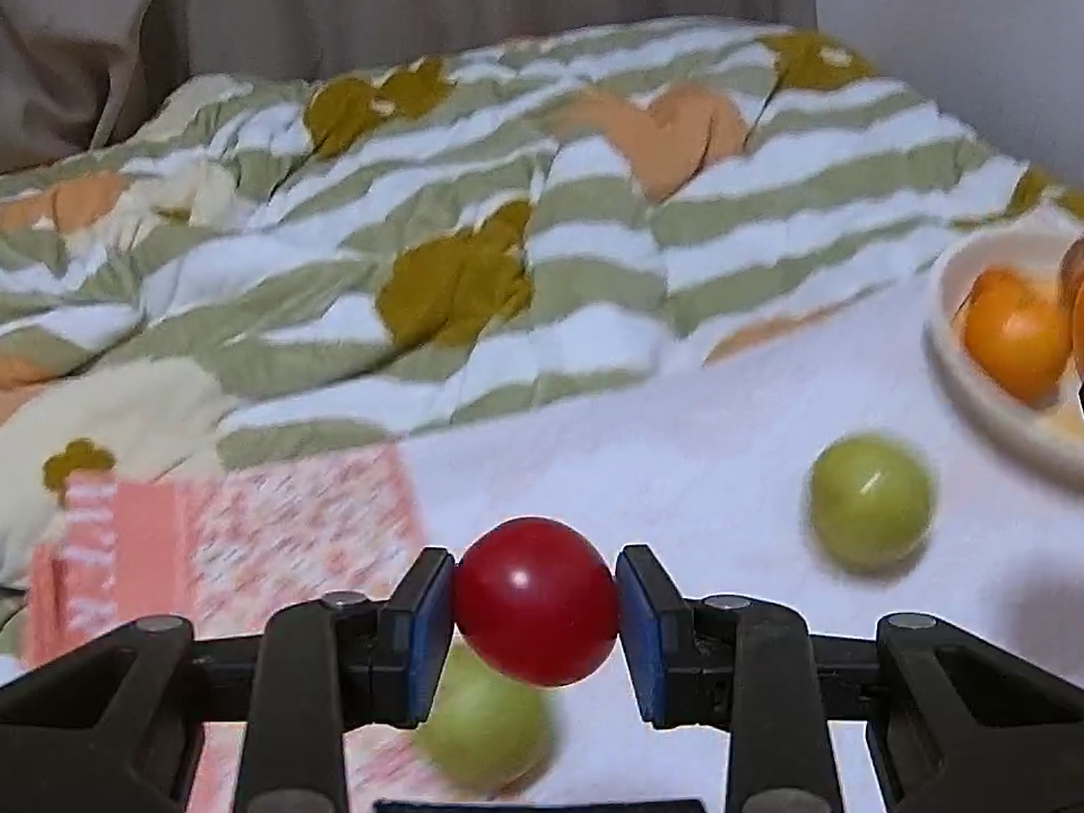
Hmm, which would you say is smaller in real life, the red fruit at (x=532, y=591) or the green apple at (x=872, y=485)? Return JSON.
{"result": "red fruit"}
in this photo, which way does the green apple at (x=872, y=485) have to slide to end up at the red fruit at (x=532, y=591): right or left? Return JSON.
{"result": "left"}
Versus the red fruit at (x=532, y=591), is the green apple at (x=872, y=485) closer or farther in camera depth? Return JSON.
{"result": "farther"}
